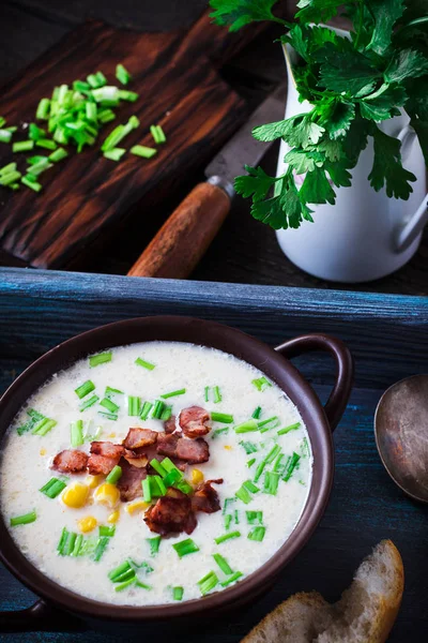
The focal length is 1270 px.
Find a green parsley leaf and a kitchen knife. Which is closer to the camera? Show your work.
Green parsley leaf: pixel (390, 166), depth ≈ 69.5 cm
Kitchen knife: pixel (207, 202), depth ≈ 81.1 cm
Comparison: 69.5 < 81.1
Closer: green parsley leaf
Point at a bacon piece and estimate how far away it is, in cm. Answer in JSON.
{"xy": [171, 514], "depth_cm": 58.2}
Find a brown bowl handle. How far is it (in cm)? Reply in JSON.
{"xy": [341, 369], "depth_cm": 62.5}
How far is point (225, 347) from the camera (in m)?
0.65
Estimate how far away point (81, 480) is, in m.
0.60
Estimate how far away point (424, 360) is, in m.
0.71
